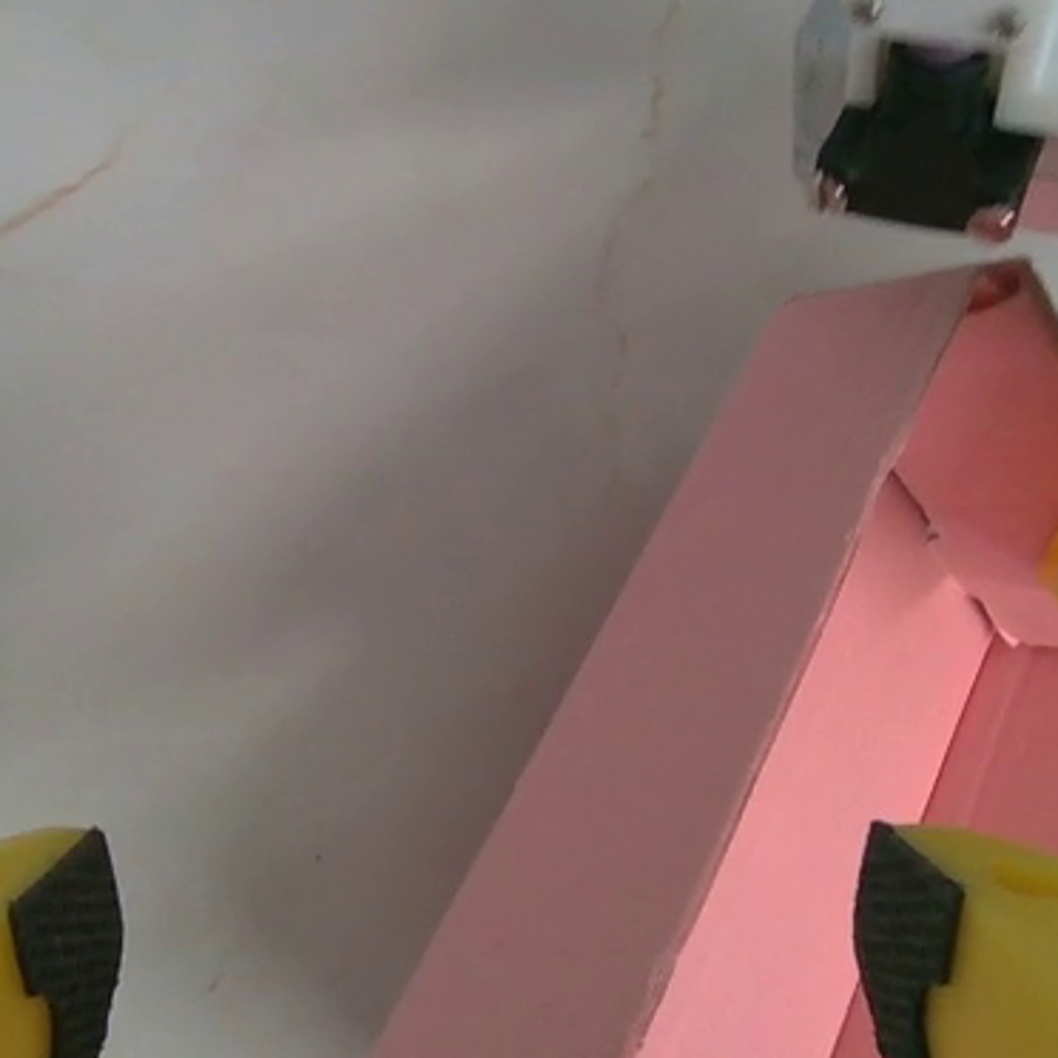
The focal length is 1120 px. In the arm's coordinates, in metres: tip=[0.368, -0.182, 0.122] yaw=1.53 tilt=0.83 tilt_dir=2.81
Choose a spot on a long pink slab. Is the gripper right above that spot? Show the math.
Long pink slab: pixel (521, 1016)
Spot straight below the gripper: (307, 872)
Gap right in the image ≈ 0.017 m
Gap up in the image ≈ -0.016 m
Image right, in the arm's axes = (cos(yaw), sin(yaw)) = (cos(1.53), sin(1.53)) = (0.041, 0.999)
Image up, in the arm's axes = (-sin(yaw), cos(yaw)) = (-0.999, 0.041)
Move = gap right · image right + gap up · image up = 0.017 · (0.041, 0.999) + (-0.016) · (-0.999, 0.041) = (0.017, 0.016) m
New position = tip + move = (0.368, -0.182) + (0.017, 0.016) = (0.385, -0.166) m
Length of the move = √(0.017² + 0.016²) = 0.023 m
Lined up (within 0.02 m)? 0.023 ≥ 0.02, so no
